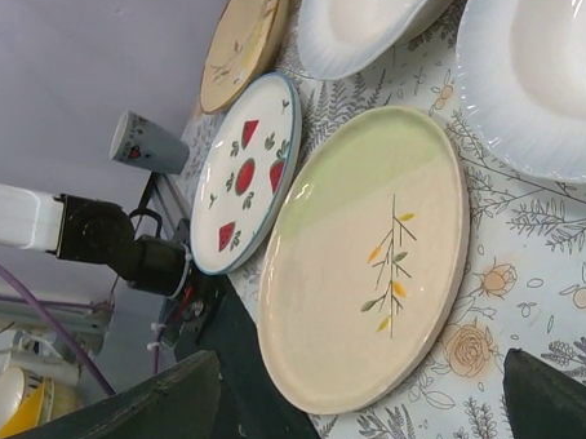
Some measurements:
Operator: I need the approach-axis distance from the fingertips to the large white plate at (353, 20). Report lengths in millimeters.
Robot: Roughly 337 mm ahead of the tips.
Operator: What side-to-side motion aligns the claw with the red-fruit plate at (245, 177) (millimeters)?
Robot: 121 mm left to line up with the red-fruit plate at (245, 177).
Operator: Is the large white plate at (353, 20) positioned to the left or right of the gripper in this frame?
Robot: Going by the photo, left.
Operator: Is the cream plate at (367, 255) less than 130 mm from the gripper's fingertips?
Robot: No.
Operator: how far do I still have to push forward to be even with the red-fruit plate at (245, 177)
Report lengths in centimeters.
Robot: About 33.9 cm along the axis.
